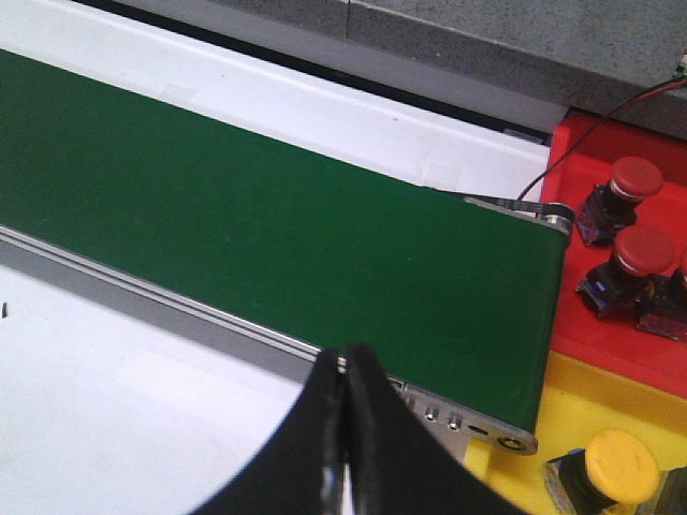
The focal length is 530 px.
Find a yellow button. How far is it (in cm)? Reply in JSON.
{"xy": [620, 464], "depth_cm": 28.0}
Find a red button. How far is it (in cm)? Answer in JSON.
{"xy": [642, 247], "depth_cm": 36.1}
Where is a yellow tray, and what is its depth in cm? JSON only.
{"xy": [587, 399], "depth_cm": 37.4}
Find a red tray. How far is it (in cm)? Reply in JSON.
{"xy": [647, 358], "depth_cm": 39.6}
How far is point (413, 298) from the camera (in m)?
0.338
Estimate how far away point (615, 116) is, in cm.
46.2
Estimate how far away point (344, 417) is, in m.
0.090
